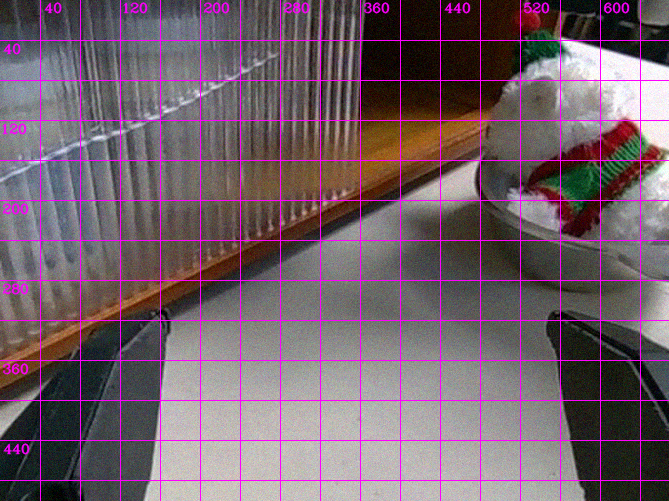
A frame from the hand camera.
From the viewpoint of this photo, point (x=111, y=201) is 24.8 centimetres away.
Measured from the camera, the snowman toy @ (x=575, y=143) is 33.8 centimetres away.
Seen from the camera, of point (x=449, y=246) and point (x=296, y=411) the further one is point (x=449, y=246).
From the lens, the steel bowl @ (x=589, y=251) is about 30.8 centimetres away.
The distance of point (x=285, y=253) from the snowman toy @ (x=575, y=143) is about 15.3 centimetres.
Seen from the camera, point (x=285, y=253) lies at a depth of 34.0 centimetres.
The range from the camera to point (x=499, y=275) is 33.1 centimetres.
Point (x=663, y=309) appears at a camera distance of 31.1 centimetres.
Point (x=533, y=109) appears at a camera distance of 33.6 centimetres.
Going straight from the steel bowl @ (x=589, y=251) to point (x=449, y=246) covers 7.3 centimetres.
